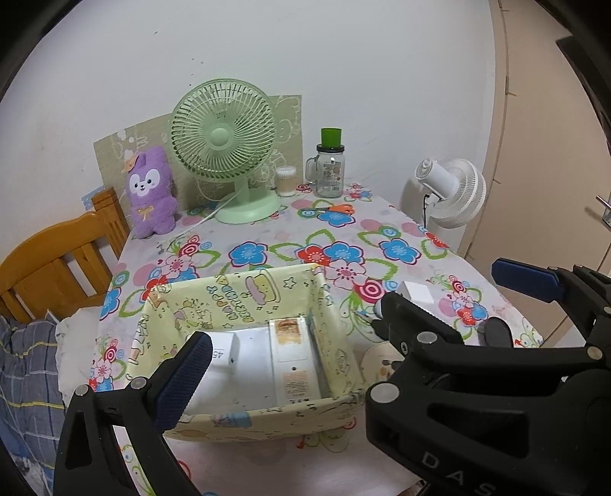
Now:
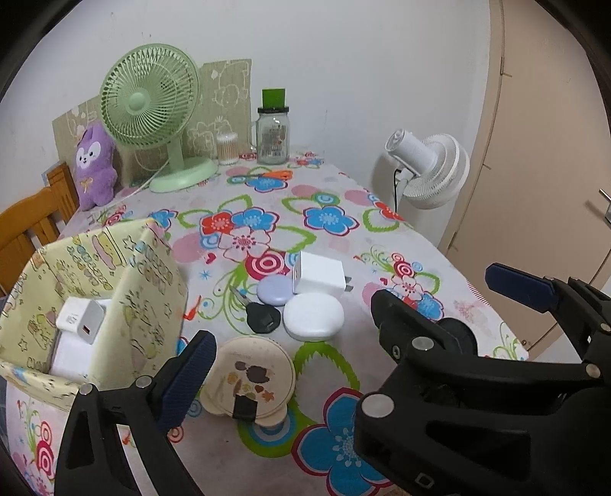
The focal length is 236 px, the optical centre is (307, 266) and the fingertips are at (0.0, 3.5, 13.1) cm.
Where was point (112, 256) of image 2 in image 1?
[266, 293]
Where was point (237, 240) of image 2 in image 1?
[340, 272]
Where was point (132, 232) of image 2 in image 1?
[295, 274]
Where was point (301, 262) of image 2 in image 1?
[406, 288]
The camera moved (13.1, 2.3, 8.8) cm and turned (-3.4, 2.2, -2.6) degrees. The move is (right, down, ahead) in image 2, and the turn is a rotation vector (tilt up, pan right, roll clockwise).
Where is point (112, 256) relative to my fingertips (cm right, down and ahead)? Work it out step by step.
In image 1: (266, 293)
Lens distortion: too large to triangulate
Depth ≈ 16.6 cm
Right of the camera ≈ -18.5 cm
Down from the camera ≈ -1.0 cm
Offset = (right, down, depth) - fingertips = (-18.5, -1.0, 16.6) - (0.0, 3.5, 13.1) = (-18.5, -4.5, 3.5) cm
Would closing now pinch that exact spot? no
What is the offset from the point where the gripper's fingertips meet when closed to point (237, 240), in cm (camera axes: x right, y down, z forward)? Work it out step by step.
In image 1: (340, 272)
Lens distortion: small
Corrected for the turn = (340, 272) rotated by (3.4, -2.2, 2.6) degrees = (331, 259)
Shift in x = 331 - 237 = 94 px
Pixels from centre = 331 - 307 = 24 px
Depth = (focal length * move right - pixels from centre * move ahead) / shift = (236 * 13.1 - 24 * 8.8) / 94 = (3091.6 - 211.2) / 94 = 2880.4 / 94 = 30.6 cm
Right of the camera ≈ -9.5 cm
Down from the camera ≈ -3.5 cm
Offset = (right, down, depth) - fingertips = (-9.5, -3.5, 30.6) - (0.0, 3.5, 13.1) = (-9.5, -7.0, 17.5) cm
Would closing now pinch that exact spot? no
